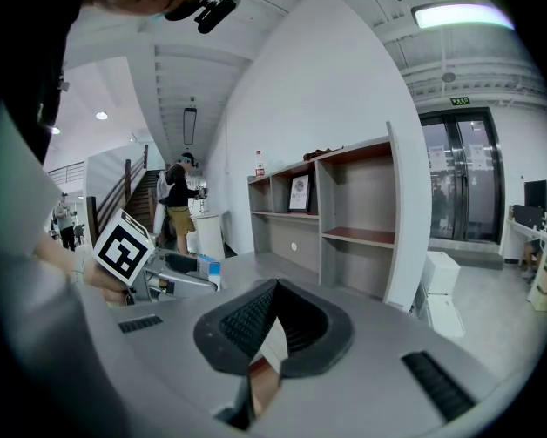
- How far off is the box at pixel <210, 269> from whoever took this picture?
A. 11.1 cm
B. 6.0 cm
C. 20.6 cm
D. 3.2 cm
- C
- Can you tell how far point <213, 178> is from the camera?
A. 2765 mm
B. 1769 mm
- A
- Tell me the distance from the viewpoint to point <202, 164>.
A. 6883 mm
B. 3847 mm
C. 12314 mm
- B
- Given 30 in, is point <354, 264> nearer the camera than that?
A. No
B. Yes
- B
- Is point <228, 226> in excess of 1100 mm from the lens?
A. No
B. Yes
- B
